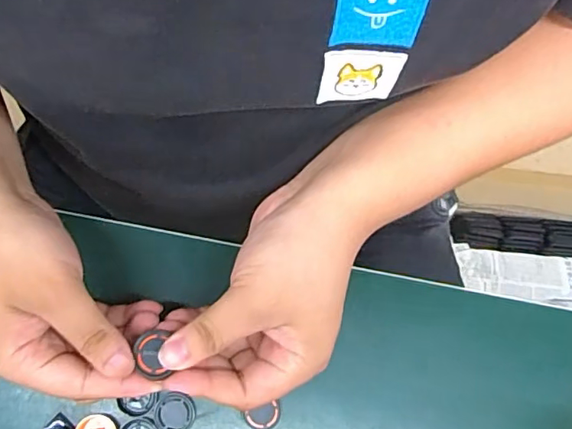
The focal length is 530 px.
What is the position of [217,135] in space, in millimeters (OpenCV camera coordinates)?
(-41, -46, 317)

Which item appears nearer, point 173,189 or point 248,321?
point 248,321

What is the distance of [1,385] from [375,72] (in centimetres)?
28.9

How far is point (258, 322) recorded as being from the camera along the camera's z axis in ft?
0.854

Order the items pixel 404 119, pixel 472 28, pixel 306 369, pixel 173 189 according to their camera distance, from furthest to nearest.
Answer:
1. pixel 173 189
2. pixel 404 119
3. pixel 306 369
4. pixel 472 28

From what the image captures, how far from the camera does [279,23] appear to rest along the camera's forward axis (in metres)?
0.232

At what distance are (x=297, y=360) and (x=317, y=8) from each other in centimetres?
16.4

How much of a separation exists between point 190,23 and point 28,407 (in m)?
0.252

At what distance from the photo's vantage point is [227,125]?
0.311 meters

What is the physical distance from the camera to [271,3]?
0.223m

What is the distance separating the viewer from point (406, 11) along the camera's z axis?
224mm

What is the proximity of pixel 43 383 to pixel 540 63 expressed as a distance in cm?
30.5

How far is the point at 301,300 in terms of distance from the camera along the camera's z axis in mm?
260

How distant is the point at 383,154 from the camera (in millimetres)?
286

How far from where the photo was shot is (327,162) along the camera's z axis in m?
0.298

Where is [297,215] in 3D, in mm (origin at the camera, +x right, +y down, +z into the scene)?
(5, 1, 269)

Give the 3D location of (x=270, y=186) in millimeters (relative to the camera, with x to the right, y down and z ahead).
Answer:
(-11, -17, 341)

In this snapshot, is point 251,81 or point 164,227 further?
point 164,227

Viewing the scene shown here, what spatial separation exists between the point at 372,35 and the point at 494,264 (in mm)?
836

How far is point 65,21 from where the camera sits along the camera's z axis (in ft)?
0.752

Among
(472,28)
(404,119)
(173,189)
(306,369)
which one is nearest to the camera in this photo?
(472,28)

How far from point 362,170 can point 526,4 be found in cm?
9.8

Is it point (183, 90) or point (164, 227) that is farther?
point (164, 227)
